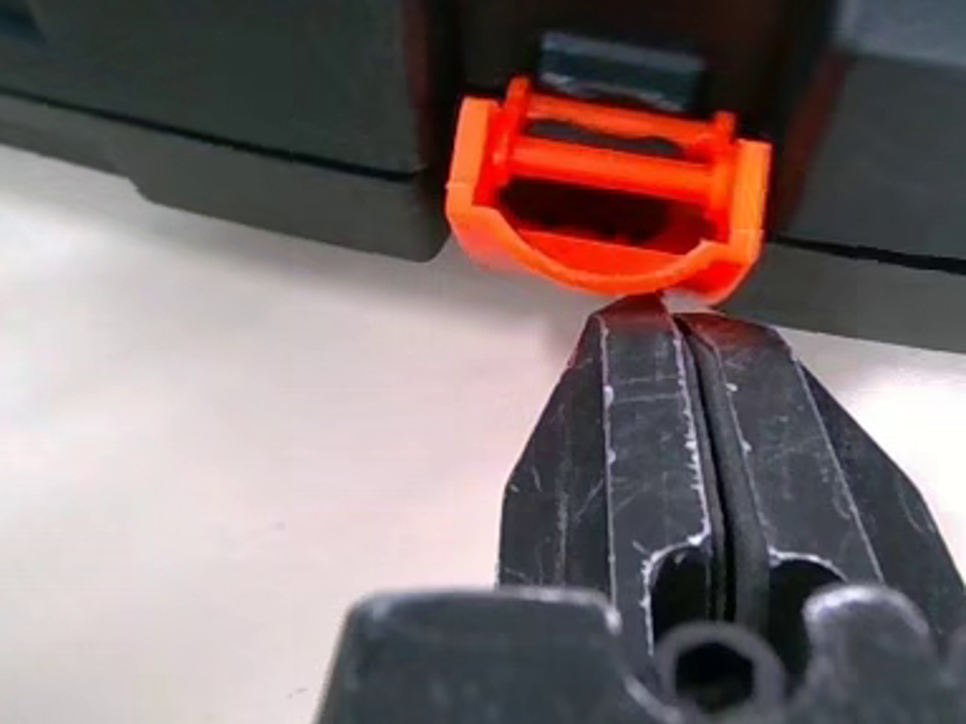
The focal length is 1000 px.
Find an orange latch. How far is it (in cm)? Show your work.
Position in the image: (609, 187)
Opposite edges: (449, 168), (762, 219)
Size in pixels = √((762 − 449)² + (219 − 168)²) = 317 px
True size ≈ 2.5 cm
Depth = focal length × true size / size in pixels = 1000 × 2.5 / 317 = 7.9 cm
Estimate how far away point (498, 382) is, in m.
0.12
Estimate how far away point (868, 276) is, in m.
0.10
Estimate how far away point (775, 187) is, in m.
0.09
